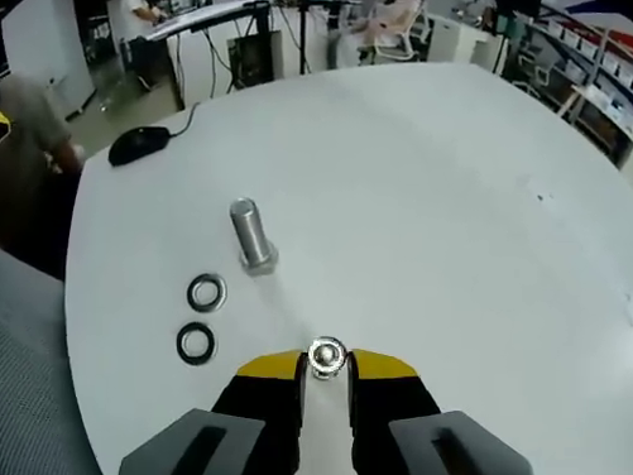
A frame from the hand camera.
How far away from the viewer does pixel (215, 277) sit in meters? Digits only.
0.214
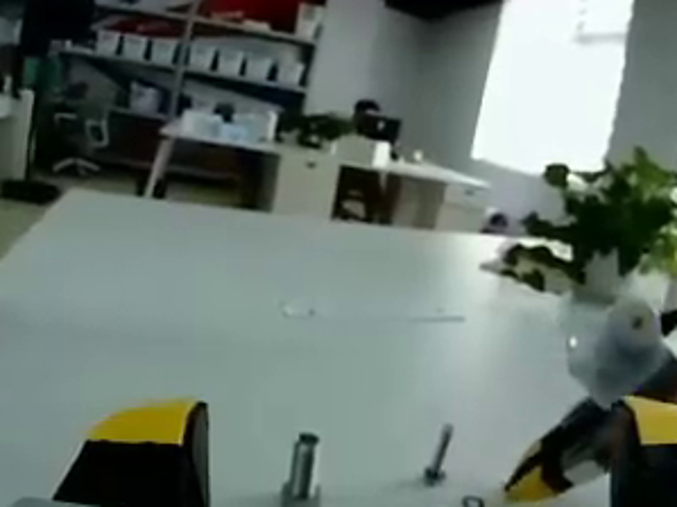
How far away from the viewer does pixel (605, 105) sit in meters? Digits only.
3.022
